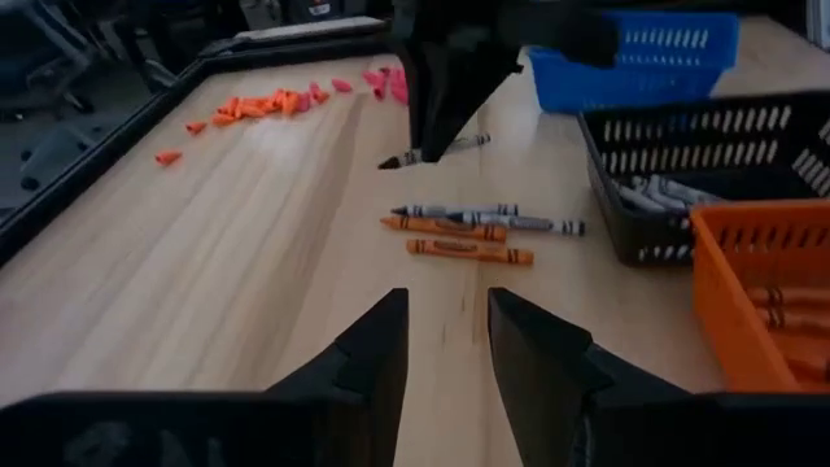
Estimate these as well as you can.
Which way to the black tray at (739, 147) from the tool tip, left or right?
right
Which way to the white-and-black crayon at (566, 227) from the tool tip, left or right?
right
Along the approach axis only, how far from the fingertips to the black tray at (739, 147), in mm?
192
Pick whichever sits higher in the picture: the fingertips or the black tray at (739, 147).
the black tray at (739, 147)
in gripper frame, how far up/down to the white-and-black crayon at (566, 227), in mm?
34 down
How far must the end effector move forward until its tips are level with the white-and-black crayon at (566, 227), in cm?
17.0
